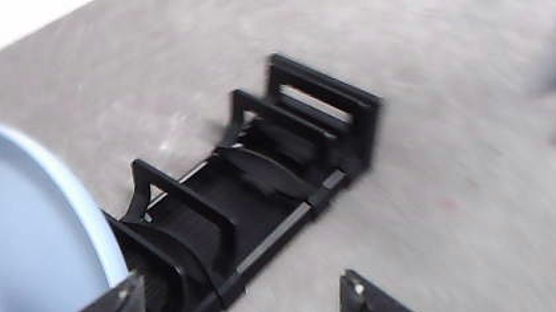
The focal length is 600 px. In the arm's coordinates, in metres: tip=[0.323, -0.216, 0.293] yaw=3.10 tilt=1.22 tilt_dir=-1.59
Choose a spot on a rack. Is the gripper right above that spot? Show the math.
Rack: pixel (206, 217)
Where the gripper would land: below the picture
Offset right in the picture ≈ -0.036 m
Offset up in the picture ≈ 0.224 m
Picture right, in the arm's axes = (cos(yaw), sin(yaw)) = (cos(3.10), sin(3.10)) = (-0.999, 0.042)
Picture up, in the arm's axes = (-sin(yaw), cos(yaw)) = (-0.042, -0.999)
Move = offset right × picture right + offset up × picture up = -0.036 × (-0.999, 0.042) + 0.224 × (-0.042, -0.999) = (0.027, -0.225) m
Goal = tip + move = (0.323, -0.216) + (0.027, -0.225) = (0.350, -0.441) m
Length of the move = √(0.027² + (-0.225)²) = 0.227 m
Lined up (within 0.02 m)? 0.227 ≥ 0.02, so no
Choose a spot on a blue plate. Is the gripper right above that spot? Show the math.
Blue plate: pixel (7, 235)
Where the gripper would land: below the picture
Offset right in the picture ≈ -0.159 m
Offset up in the picture ≈ 0.181 m
Picture right, in the arm's axes = (cos(yaw), sin(yaw)) = (cos(3.10), sin(3.10)) = (-0.999, 0.042)
Picture up, in the arm's axes = (-sin(yaw), cos(yaw)) = (-0.042, -0.999)
Move = offset right × picture right + offset up × picture up = -0.159 × (-0.999, 0.042) + 0.181 × (-0.042, -0.999) = (0.151, -0.187) m
Goal = tip + move = (0.323, -0.216) + (0.151, -0.187) = (0.474, -0.403) m
Length of the move = √(0.151² + (-0.187)²) = 0.240 m
Lined up (within 0.02 m)? 0.240 ≥ 0.02, so no
